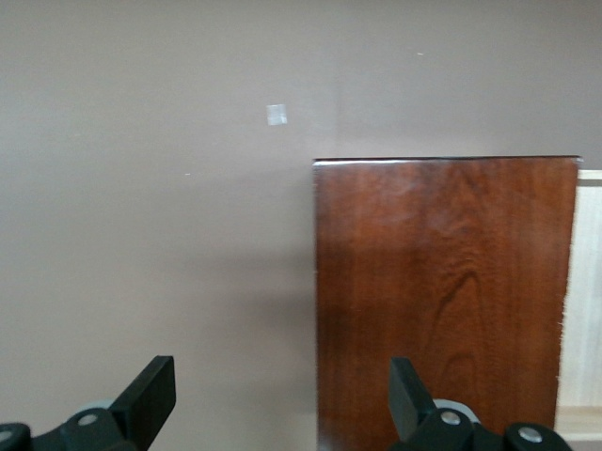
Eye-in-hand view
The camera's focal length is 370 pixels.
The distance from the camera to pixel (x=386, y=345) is 15.0 inches.
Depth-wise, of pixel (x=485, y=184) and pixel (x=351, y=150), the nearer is pixel (x=485, y=184).
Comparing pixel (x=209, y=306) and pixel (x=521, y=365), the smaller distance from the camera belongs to pixel (x=521, y=365).
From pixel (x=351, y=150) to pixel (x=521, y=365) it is 14.0 inches.
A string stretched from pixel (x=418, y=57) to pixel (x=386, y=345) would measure 16.3 inches.
